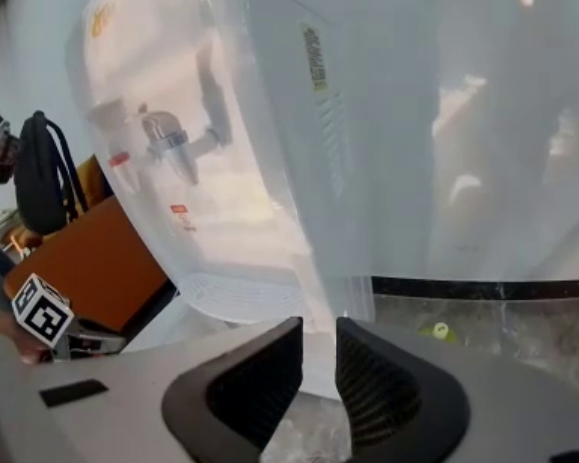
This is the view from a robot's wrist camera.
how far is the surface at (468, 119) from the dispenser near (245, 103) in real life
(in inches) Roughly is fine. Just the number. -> 17
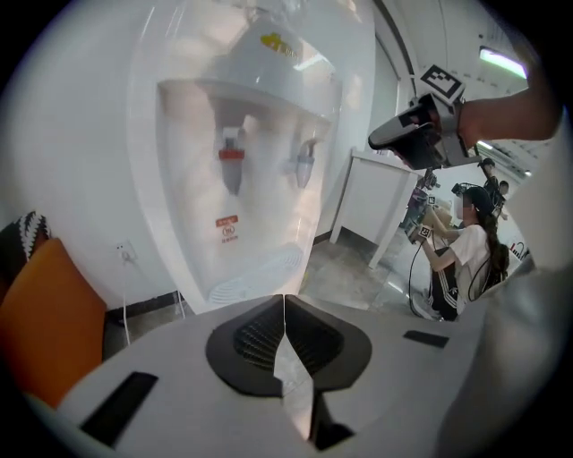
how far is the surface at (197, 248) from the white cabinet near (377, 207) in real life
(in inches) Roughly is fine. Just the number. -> 42
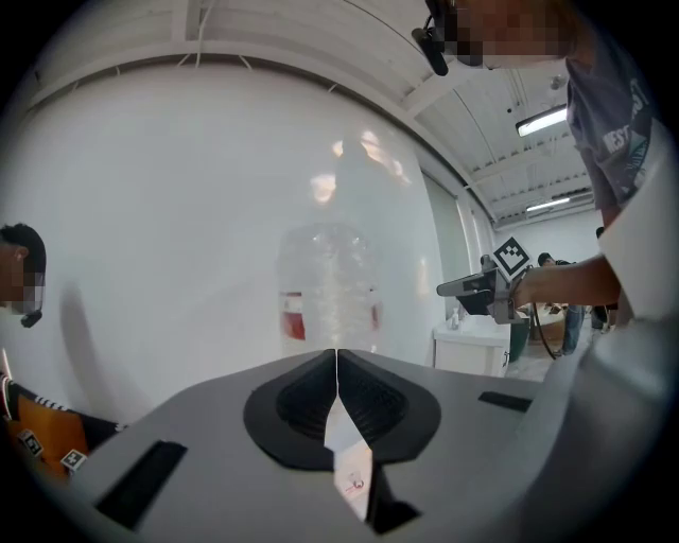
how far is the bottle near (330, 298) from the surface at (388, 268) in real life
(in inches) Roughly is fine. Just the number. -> 24
